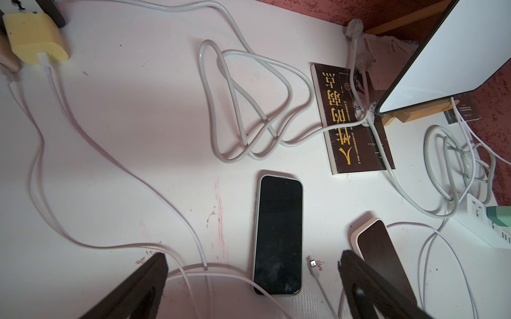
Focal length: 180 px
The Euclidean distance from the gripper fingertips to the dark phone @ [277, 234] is 6.6 inches.
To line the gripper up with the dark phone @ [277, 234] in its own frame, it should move 1.3 inches to the right and 4.6 inches down.
